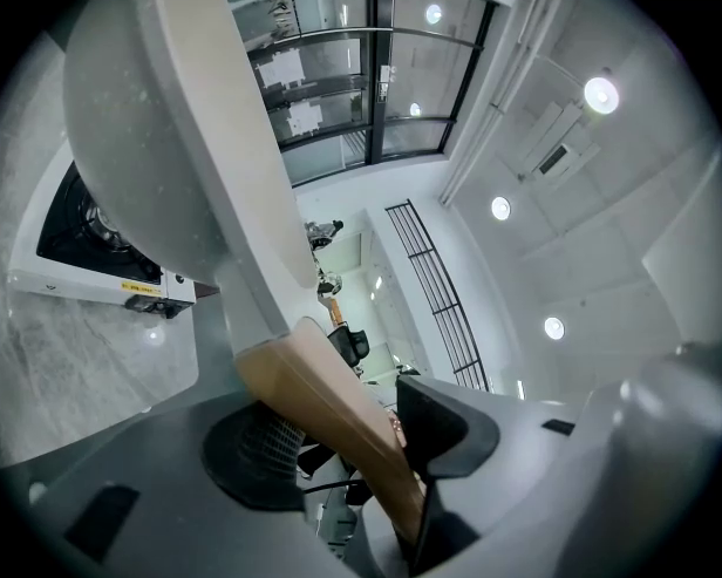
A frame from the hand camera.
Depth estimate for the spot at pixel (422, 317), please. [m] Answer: about 3.688 metres
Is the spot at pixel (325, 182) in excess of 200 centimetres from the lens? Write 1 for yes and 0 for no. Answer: 1
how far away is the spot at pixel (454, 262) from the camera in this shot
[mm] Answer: about 3981 millimetres
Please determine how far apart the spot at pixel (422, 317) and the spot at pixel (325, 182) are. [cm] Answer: about 337.5 centimetres
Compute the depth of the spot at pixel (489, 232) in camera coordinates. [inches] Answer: about 145.5 inches
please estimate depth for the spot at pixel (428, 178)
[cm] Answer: about 365.1 centimetres
